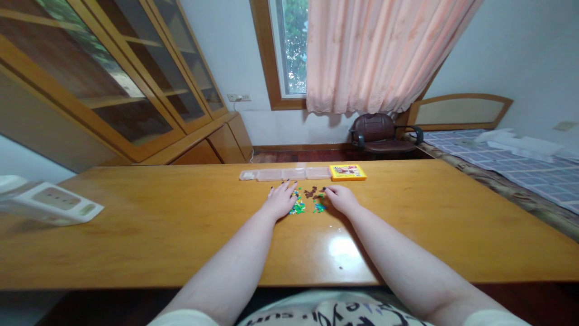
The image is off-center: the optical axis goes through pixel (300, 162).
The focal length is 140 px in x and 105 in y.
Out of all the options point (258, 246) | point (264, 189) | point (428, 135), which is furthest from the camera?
point (428, 135)

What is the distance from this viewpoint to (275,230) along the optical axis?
391 millimetres

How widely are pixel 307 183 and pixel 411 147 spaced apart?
1432 mm

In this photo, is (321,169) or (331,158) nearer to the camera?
(321,169)

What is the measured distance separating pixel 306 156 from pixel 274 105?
874mm

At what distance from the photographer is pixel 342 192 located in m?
0.393

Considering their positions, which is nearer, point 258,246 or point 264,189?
point 258,246

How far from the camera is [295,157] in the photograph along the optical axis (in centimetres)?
189.4

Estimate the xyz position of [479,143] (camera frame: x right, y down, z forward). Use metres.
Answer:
(1.617, -0.227, 1.276)

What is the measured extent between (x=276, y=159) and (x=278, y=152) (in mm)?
183

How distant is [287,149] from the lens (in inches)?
78.23

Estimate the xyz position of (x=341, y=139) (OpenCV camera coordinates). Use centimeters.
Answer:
(52.4, -41.4, 185.7)

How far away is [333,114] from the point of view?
5.377ft

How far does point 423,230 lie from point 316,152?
1.592 metres

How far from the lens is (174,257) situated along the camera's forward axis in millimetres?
333

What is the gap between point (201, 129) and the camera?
1096mm

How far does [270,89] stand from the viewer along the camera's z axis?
1.430 meters

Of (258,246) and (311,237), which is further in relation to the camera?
(311,237)

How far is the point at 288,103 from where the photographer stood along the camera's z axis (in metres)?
1.523

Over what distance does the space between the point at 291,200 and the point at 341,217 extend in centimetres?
15.6

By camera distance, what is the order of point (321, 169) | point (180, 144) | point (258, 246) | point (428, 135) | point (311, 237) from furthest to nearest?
point (428, 135)
point (180, 144)
point (321, 169)
point (311, 237)
point (258, 246)

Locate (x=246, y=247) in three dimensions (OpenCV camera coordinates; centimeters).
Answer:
(-10.8, 22.1, 27.8)

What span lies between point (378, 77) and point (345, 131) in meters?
0.736
